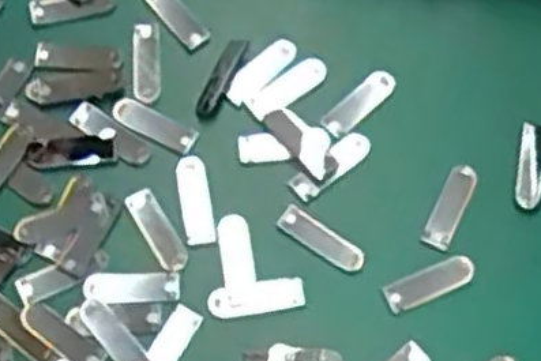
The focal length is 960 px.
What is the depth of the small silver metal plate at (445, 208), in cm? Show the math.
Endpoints: (468, 165), (432, 247)
Physical span ≈ 2.7 cm
Span in the image = √((468 − 432)² + (247 − 165)²) = 90 px
Distance = focal length × physical span ÷ span in the image = 960 × 2.7 ÷ 90 = 28.8 cm
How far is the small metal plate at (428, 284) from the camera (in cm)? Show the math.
Endpoints: (385, 302), (474, 264)
Physical span ≈ 2.9 cm
Span in the image = √((474 − 385)² + (302 − 264)²) = 97 px
Distance = focal length × physical span ÷ span in the image = 960 × 2.9 ÷ 97 = 28.7 cm
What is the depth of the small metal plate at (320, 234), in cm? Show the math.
Endpoints: (282, 213), (362, 268)
Physical span ≈ 2.9 cm
Span in the image = √((362 − 282)² + (268 − 213)²) = 97 px
Distance = focal length × physical span ÷ span in the image = 960 × 2.9 ÷ 97 = 28.7 cm
